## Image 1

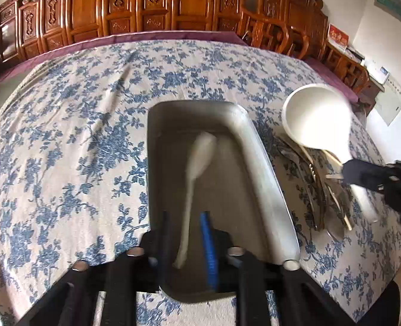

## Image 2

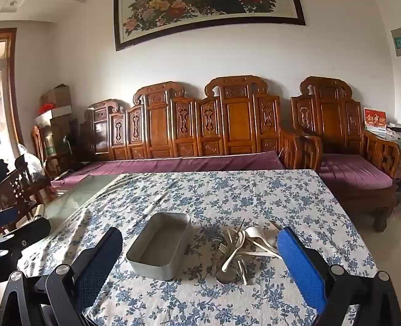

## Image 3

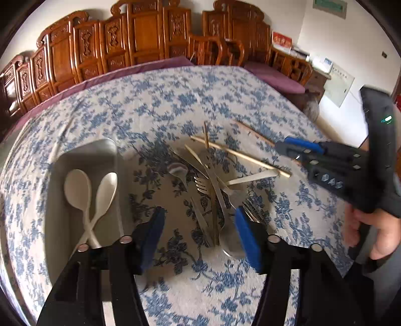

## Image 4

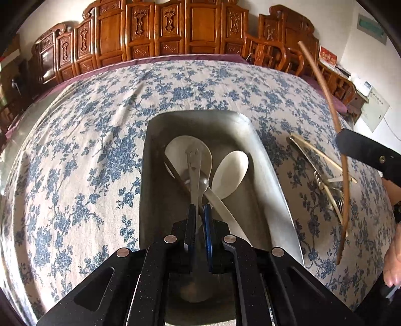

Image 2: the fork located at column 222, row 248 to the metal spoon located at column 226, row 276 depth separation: 7 centimetres
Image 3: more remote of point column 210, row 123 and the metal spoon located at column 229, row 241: Point column 210, row 123
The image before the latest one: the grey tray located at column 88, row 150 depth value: 19 centimetres
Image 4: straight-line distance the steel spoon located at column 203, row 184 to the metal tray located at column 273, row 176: 7 centimetres
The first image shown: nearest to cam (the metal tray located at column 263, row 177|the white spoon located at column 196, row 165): The metal tray
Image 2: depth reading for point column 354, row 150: 125 centimetres
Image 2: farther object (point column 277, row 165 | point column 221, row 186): Point column 277, row 165
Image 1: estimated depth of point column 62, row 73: 34 centimetres
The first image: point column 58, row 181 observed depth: 18 centimetres
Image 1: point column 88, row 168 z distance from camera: 20 centimetres
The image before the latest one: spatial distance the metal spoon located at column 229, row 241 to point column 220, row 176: 10 centimetres
